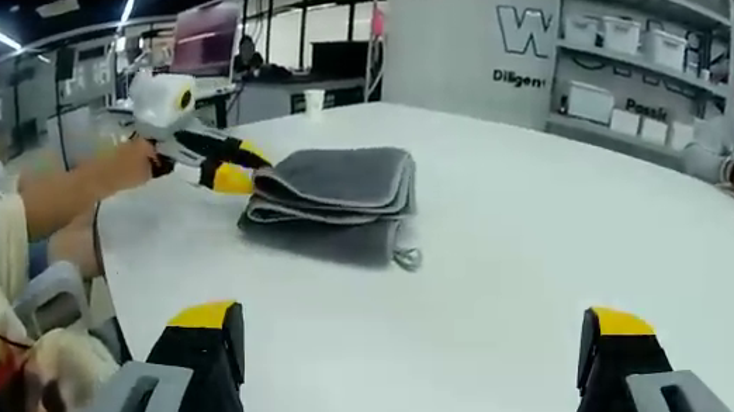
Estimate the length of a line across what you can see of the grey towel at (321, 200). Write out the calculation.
Physical size ~ 18.3 cm
Endpoints: (253, 194), (416, 210)
Size in the image = sqrt((416 - 253)**2 + (210 - 194)**2) = 164 px
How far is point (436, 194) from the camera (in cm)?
45.7
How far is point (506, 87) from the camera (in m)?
2.603
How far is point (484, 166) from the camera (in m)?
0.598
